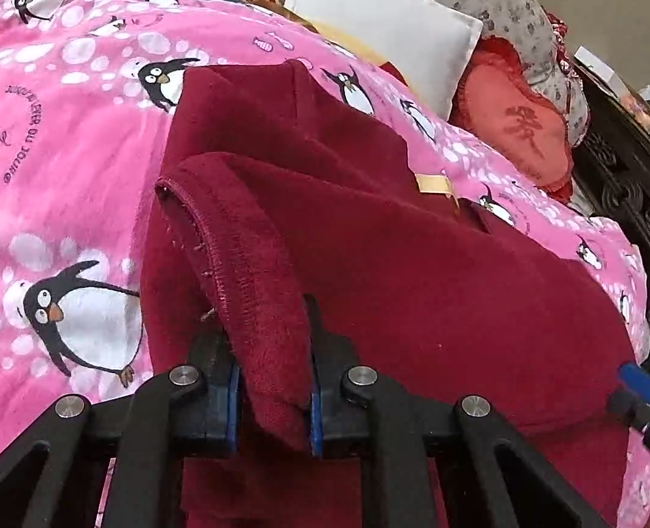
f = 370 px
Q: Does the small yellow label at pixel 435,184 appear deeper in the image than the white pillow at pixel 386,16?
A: Nope.
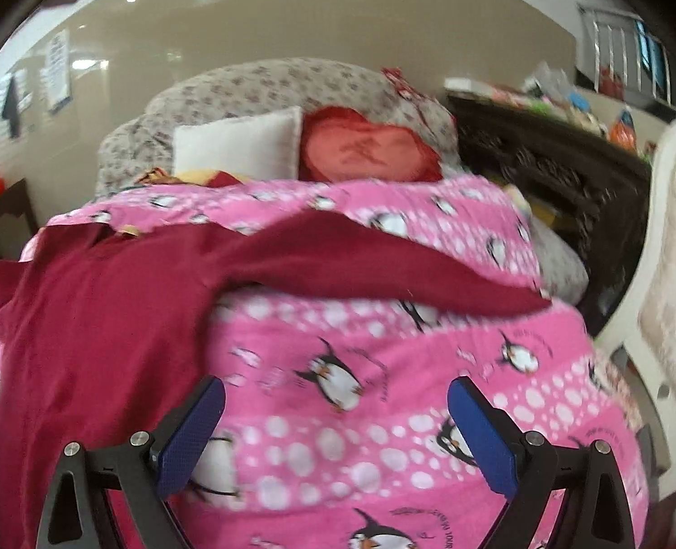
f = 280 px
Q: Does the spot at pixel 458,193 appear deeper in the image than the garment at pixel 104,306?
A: Yep.
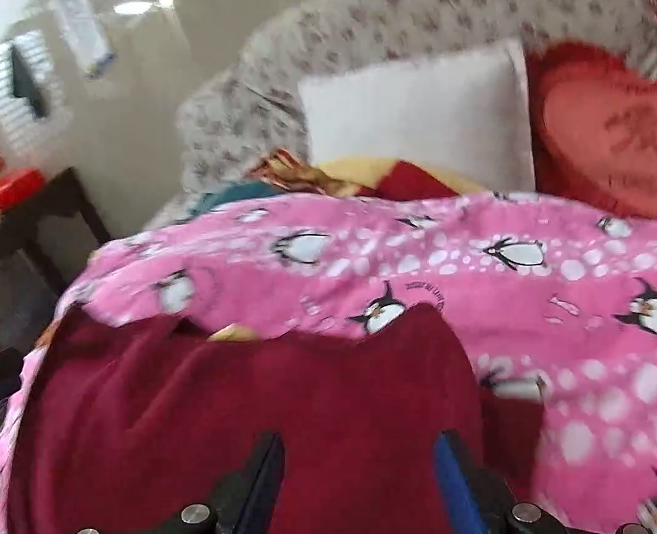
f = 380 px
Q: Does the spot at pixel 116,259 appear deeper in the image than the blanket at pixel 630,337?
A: Yep.
